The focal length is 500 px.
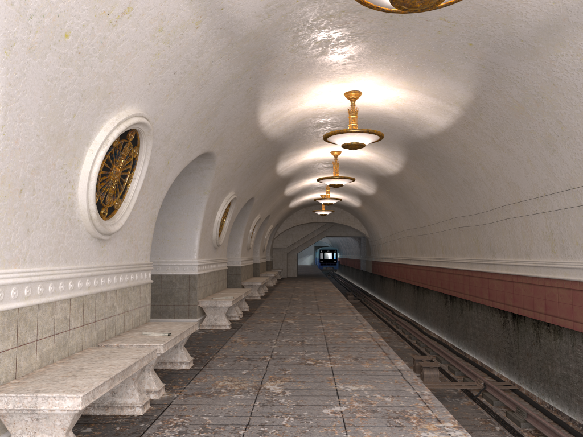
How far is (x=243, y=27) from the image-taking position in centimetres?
504

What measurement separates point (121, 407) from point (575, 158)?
580 cm

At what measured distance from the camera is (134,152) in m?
4.91

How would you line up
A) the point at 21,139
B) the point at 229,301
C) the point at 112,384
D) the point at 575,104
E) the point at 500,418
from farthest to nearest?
the point at 229,301, the point at 500,418, the point at 575,104, the point at 112,384, the point at 21,139

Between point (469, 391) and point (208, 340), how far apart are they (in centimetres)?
464

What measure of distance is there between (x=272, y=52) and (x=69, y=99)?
9.87 feet

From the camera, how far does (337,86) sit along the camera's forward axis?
8.03 m

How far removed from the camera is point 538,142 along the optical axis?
267 inches

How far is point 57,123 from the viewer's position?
11.6 ft

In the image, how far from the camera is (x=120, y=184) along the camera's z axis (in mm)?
4871

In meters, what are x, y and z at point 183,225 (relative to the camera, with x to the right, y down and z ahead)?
(-1.93, 0.12, 8.97)

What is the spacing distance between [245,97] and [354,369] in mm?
3773

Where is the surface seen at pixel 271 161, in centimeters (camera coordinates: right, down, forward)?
(-45, -132, 1166)

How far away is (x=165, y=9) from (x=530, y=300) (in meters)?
7.15

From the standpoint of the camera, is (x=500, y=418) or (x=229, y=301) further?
(x=229, y=301)

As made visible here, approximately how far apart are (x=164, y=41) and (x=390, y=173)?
34.8ft

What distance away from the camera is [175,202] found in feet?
29.0

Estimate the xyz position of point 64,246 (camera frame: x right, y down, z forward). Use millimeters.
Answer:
(-1803, 223, 4002)

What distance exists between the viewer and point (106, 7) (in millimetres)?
3345

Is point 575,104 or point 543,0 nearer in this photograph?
point 543,0

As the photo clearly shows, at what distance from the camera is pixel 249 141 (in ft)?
29.2

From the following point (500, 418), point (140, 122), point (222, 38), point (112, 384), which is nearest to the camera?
point (112, 384)

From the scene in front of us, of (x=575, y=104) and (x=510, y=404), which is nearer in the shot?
(x=575, y=104)
